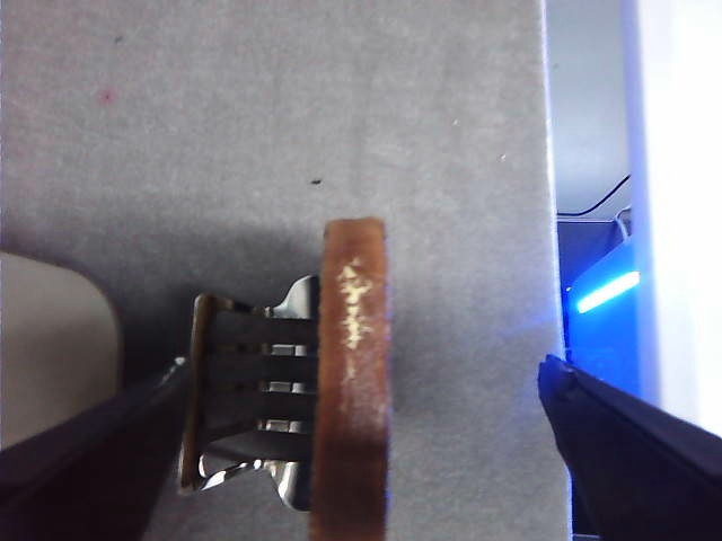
What is the forward (approach-axis) distance from the jaw tips to the rack located at (243,395), in inches? Roughly is fine. Spell it out.
Four inches.
Test item: indicate whether the rack located at (243,395) is located left or right of the gripper.
Left.
